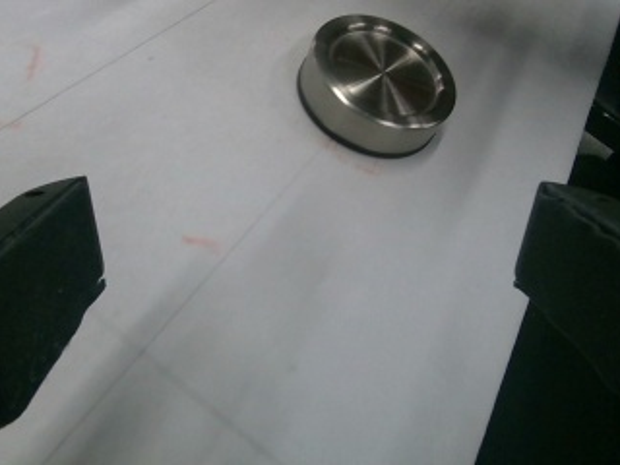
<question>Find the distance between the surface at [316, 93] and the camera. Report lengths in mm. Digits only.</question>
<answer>185</answer>
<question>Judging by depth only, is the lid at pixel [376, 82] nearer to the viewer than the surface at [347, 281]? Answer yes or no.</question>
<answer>no</answer>
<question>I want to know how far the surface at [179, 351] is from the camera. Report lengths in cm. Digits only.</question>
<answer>12.9</answer>
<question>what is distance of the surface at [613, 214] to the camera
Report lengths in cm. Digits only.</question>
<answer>7.4</answer>
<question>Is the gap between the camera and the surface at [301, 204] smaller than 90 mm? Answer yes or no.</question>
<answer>no</answer>
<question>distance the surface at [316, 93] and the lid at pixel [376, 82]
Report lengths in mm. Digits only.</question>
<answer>28</answer>
